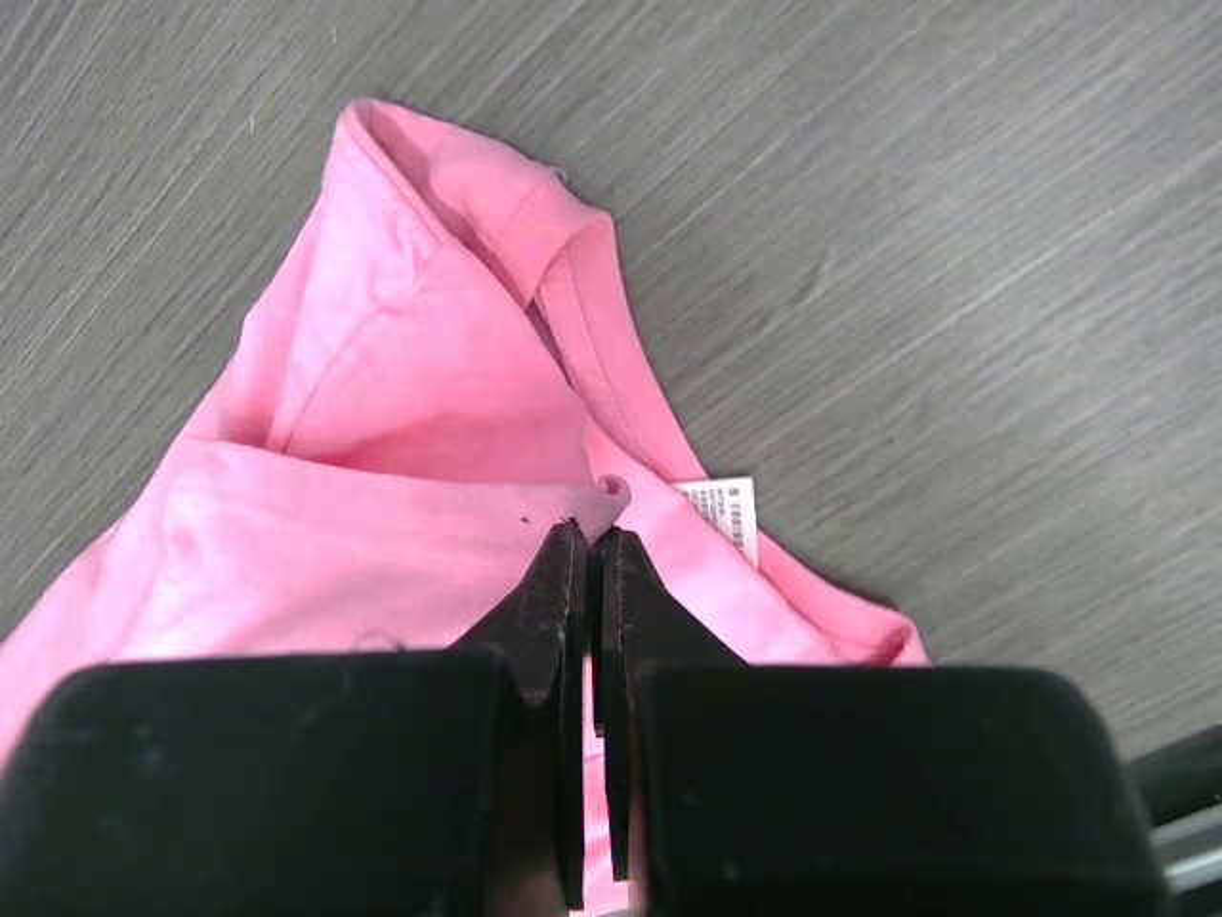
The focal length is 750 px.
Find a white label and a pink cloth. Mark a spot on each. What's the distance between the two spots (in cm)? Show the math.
White label: at (722, 501), depth ≈ 23.2 cm
Pink cloth: at (396, 411), depth ≈ 22.8 cm
Gap across the image ≈ 10.4 cm
Depth gap = 23.2 - 22.8 = 0.4 cm
Straight-line distance = sqrt(gap across the image^2 + depth gap^2) = sqrt(10.4^2 + 0.4^2) = 10.4 cm
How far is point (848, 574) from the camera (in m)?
0.238
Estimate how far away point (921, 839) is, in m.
0.030
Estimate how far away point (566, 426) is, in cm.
22.5
